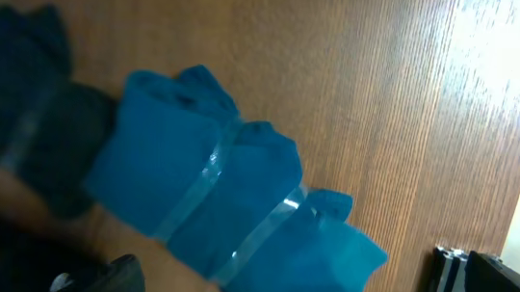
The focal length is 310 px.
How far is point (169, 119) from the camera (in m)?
0.226
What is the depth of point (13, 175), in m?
0.290
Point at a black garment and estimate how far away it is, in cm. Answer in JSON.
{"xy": [49, 113], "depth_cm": 27.1}
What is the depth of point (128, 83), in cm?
24.4
